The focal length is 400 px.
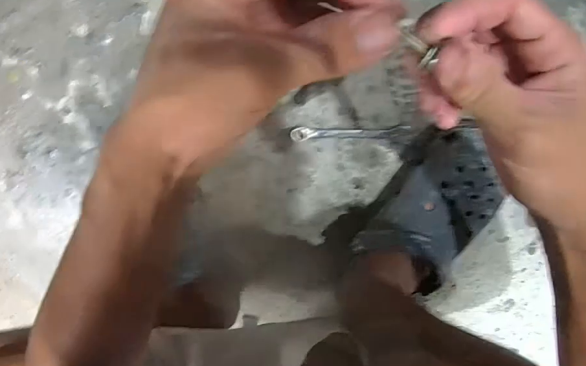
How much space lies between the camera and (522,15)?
0.135m

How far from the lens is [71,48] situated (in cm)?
36.5

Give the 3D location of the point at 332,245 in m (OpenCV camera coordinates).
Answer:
(0.053, 0.082, 0.525)

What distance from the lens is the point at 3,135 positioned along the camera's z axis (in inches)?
17.24

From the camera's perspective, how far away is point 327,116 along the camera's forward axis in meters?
0.393

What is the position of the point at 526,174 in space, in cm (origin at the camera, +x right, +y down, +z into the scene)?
(10.4, -0.8, 15.4)

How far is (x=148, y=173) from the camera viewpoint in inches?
7.06

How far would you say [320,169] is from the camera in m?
0.434

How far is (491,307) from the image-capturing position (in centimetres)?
52.1

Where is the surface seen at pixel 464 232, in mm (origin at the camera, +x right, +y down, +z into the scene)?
(184, 46, 395)

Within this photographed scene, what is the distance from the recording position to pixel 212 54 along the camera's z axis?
0.142m

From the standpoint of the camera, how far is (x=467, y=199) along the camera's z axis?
1.208 feet
